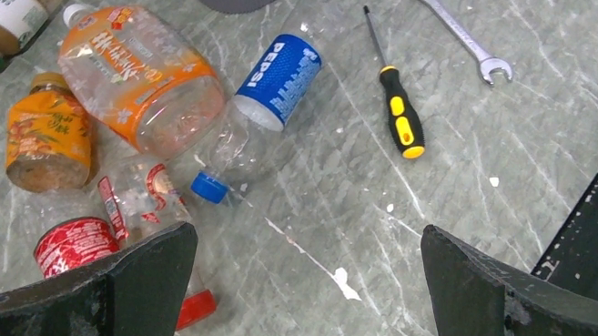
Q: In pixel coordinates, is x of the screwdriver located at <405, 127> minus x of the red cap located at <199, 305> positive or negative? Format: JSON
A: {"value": "positive"}
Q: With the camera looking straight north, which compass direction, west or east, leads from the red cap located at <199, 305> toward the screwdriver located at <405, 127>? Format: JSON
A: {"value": "east"}
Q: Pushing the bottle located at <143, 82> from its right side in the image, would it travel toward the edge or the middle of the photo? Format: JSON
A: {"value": "the edge"}
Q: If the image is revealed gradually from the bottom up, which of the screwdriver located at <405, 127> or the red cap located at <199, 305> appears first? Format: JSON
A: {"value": "the red cap"}
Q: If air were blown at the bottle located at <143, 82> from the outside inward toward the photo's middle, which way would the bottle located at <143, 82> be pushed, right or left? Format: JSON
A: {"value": "right"}
